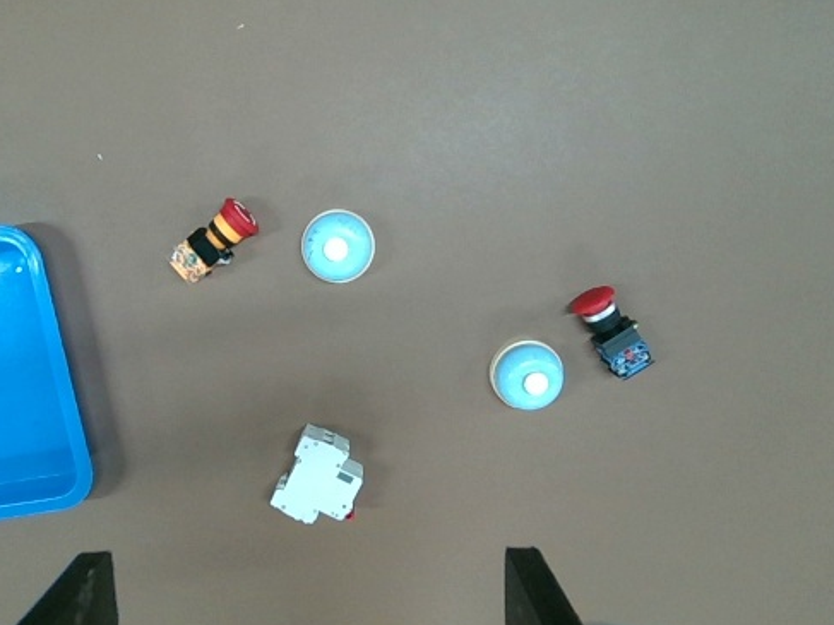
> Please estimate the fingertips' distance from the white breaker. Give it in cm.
43.6
